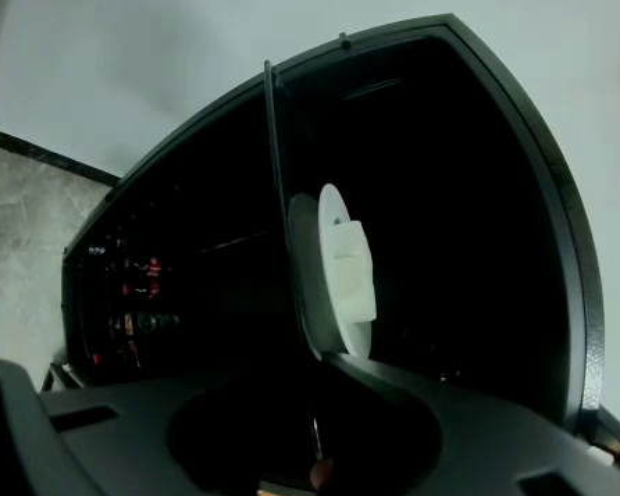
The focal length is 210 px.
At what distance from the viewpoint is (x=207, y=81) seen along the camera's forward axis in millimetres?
394

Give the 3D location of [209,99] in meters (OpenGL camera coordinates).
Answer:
(-0.255, 0.377, -0.440)

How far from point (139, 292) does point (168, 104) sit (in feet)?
1.607

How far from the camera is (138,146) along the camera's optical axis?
0.504 metres

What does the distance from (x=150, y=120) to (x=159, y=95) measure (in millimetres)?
88

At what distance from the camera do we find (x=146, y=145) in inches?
20.08

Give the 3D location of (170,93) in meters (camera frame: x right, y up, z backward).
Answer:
(-0.342, 0.379, -0.393)

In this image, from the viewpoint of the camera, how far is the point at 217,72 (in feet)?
1.252

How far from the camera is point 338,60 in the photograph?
0.138 meters

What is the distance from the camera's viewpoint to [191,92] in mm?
409

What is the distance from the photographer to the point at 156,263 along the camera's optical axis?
1.681ft

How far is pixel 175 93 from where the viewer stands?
0.398m
